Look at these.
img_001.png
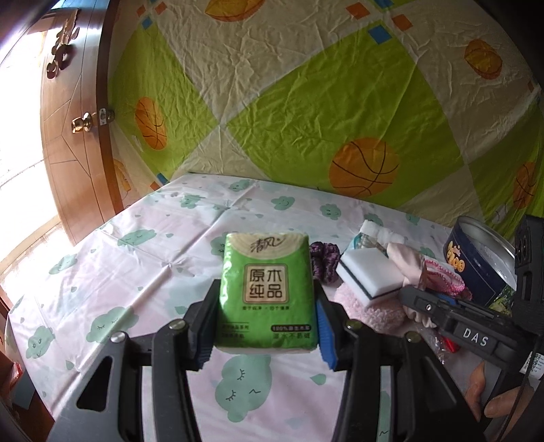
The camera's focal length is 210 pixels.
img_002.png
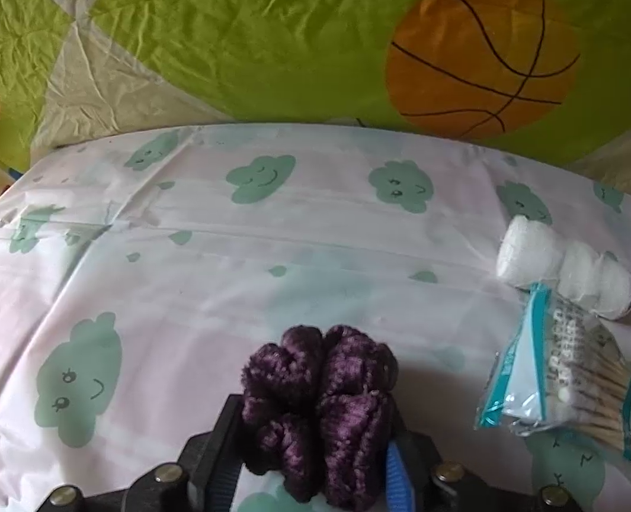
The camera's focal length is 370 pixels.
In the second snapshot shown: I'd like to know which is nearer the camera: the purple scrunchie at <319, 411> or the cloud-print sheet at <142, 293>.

The purple scrunchie is nearer the lens.

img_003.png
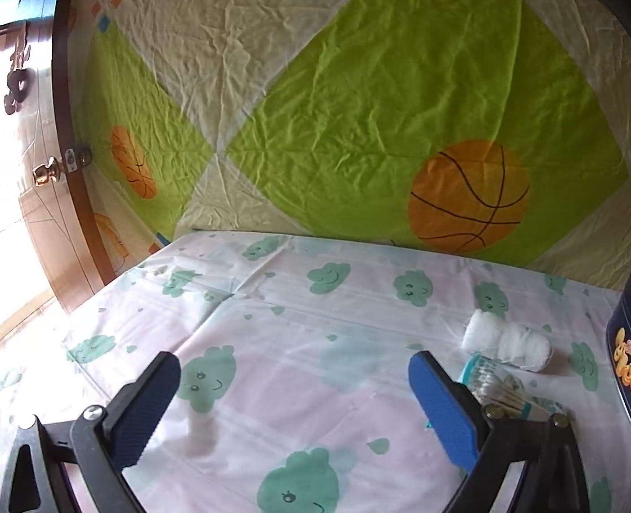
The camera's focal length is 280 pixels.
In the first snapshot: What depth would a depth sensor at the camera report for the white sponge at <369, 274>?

About 178 millimeters.

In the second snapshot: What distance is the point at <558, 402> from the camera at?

Approximately 87 millimeters.

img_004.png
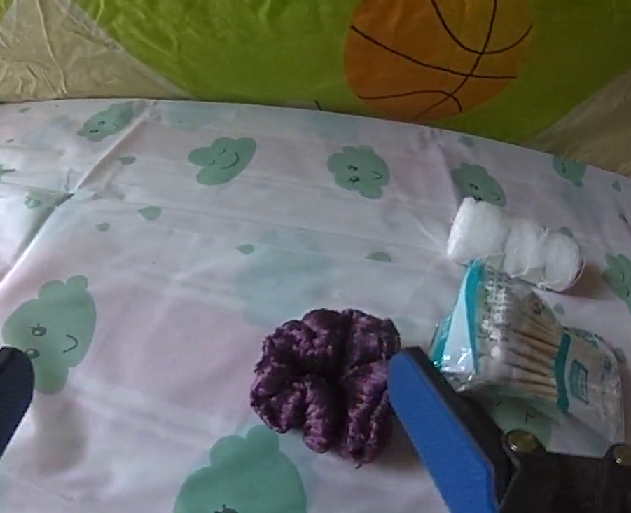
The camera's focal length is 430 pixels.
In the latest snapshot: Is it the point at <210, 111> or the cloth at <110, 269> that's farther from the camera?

The farther one is the point at <210, 111>.

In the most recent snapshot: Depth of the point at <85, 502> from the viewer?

117 millimeters.

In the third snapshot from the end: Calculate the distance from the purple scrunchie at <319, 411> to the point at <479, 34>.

approx 254 millimeters

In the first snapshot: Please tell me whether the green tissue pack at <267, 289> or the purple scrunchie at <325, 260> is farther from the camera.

The purple scrunchie, it's more distant.

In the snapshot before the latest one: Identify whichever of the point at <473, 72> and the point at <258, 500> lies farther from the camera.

The farther one is the point at <473, 72>.

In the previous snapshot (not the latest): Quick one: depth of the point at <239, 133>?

320 millimeters or so.

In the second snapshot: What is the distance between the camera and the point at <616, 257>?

About 197 millimeters from the camera.

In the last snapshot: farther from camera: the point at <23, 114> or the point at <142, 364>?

The more distant is the point at <23, 114>.

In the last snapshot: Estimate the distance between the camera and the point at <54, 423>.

Depth: 136 millimeters.

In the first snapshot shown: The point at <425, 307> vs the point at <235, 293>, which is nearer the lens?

Pretty sure it's the point at <235, 293>.

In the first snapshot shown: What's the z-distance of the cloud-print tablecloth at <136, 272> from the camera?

Depth: 230 millimeters.

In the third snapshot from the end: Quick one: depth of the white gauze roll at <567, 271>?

The camera is 149 millimeters from the white gauze roll at <567, 271>.

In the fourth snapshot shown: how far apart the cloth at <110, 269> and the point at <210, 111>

190 millimeters or so.

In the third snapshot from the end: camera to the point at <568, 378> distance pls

Maybe 90 millimeters.

